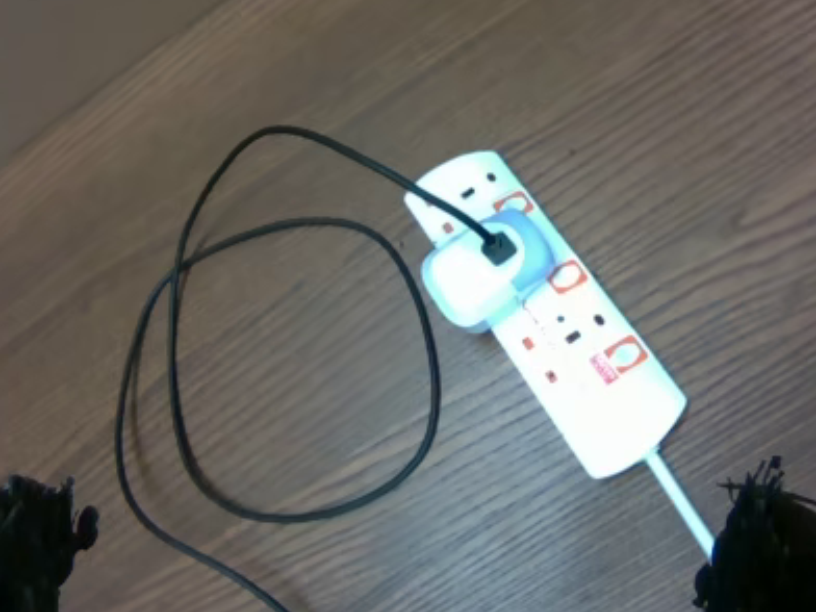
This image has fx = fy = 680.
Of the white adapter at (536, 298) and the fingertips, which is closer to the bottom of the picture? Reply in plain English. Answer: The fingertips are nearer the bottom of the picture than the white adapter at (536, 298).
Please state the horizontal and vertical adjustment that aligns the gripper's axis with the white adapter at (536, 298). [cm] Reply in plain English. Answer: Move the gripper 7.4 cm right and 10.1 cm down.
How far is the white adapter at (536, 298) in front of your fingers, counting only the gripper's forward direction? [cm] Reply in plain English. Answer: Close to 27.1 cm.
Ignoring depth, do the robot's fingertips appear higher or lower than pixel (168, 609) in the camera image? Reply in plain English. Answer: The robot's fingertips are higher in the camera image.
